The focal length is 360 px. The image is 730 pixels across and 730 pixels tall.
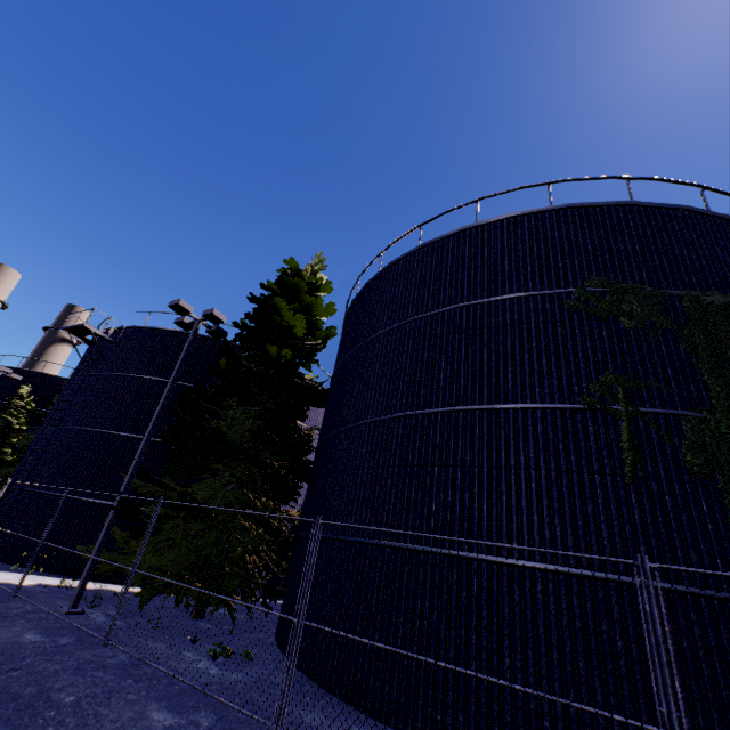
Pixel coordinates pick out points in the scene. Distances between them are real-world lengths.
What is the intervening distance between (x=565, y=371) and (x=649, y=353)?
176cm

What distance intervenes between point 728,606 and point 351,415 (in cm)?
864

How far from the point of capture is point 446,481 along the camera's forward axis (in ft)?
26.4

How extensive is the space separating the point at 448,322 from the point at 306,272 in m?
10.8

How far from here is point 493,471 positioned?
7.67 m

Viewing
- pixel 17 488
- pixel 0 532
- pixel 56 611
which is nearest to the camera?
pixel 56 611

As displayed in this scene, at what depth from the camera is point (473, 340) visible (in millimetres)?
9422

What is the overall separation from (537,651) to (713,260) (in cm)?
981

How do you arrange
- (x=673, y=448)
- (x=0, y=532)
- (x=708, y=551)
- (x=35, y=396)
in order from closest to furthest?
1. (x=708, y=551)
2. (x=673, y=448)
3. (x=0, y=532)
4. (x=35, y=396)

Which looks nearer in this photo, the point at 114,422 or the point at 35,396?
the point at 114,422

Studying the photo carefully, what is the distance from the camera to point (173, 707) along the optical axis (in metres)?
5.93

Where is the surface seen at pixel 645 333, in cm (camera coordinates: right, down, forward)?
(623, -70, 812)

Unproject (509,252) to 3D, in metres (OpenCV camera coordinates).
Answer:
(4.05, -3.16, 10.25)

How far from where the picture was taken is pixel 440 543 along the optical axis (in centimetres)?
751

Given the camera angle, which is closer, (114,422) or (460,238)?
(460,238)

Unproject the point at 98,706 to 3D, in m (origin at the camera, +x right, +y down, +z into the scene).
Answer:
(-4.12, 5.29, 5.65)

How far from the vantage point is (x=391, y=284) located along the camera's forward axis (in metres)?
12.8

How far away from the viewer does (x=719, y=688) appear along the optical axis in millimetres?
5305

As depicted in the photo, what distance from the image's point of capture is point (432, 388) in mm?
9430

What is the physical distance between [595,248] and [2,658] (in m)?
15.6

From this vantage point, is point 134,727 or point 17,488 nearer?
point 134,727

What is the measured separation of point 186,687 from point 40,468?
1673 cm

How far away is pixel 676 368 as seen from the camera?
25.1 feet
